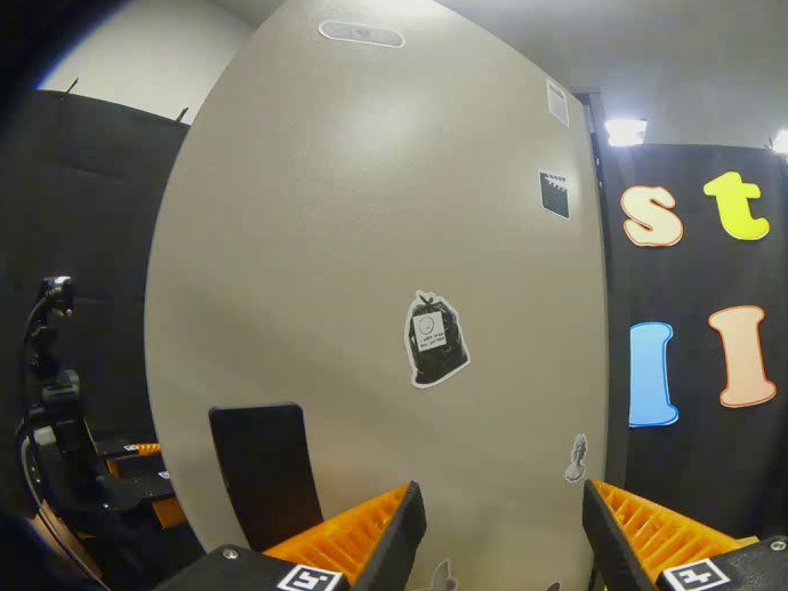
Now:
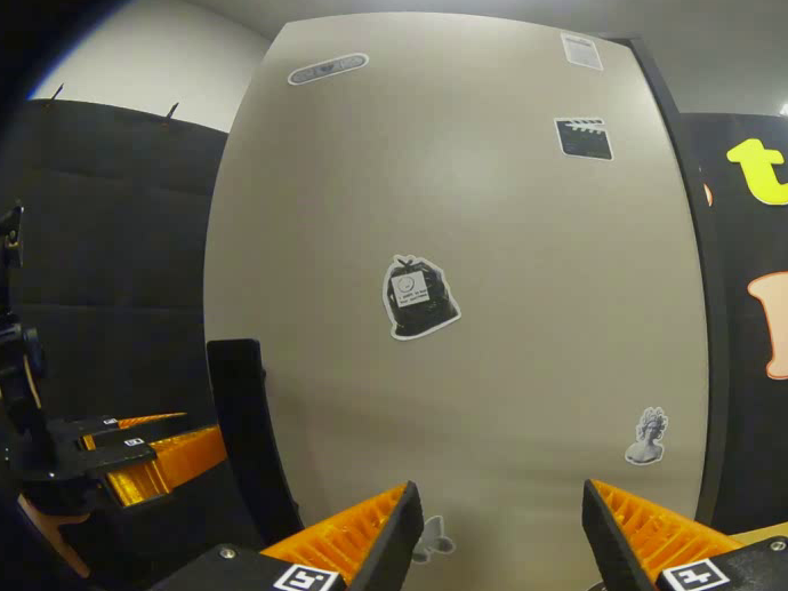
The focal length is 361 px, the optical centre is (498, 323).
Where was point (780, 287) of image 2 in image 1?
[740, 320]
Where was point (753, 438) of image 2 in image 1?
[701, 461]
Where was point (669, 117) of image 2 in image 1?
[603, 177]
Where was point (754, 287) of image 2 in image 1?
[715, 319]
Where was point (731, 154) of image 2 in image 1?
[708, 188]
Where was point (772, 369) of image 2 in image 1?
[725, 398]
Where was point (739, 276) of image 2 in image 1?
[701, 308]
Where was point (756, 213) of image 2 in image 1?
[725, 247]
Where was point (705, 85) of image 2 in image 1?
[695, 114]
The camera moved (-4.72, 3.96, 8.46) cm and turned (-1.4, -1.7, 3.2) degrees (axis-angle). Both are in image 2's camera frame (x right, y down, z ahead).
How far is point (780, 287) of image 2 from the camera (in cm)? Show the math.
Same point in image 1: (740, 320)
Lens distortion: too large to triangulate
Depth ≈ 72.5 cm
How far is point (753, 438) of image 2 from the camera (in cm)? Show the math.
Same point in image 1: (701, 461)
Lens distortion: too large to triangulate
Depth ≈ 66.7 cm
